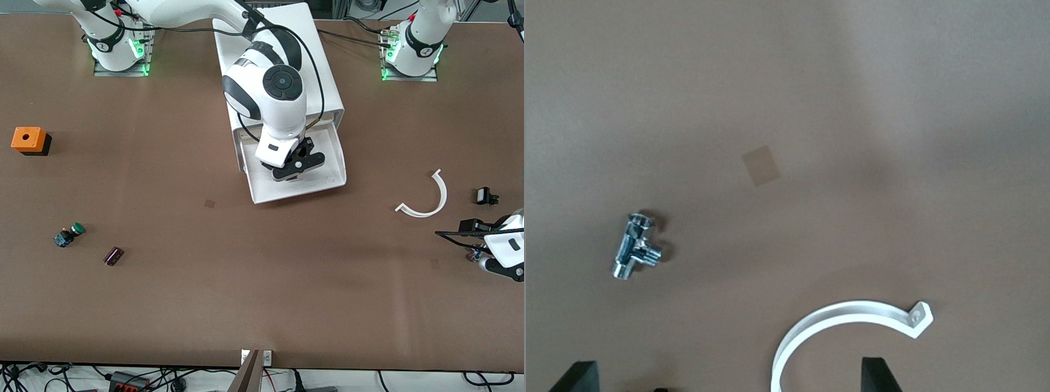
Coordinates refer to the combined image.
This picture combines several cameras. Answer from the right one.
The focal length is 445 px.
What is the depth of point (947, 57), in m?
0.345
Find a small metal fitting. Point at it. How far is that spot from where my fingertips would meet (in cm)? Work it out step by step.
Where the fingertips would meet: at (733, 367), depth ~ 16.4 cm
Small metal fitting: at (633, 247), depth ~ 38.7 cm
Ahead = object depth - fingertip depth = 38.7 - 16.4 = 22.3 cm
Right of the fingertips ~ -10.0 cm
Down from the fingertips ~ -2.1 cm
Distance = sqrt(ahead**2 + right**2 + down**2) = sqrt(22.3**2 + (-10.0)**2 + (-2.1)**2) = 24.5 cm
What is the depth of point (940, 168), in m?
0.368
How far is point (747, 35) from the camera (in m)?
0.349
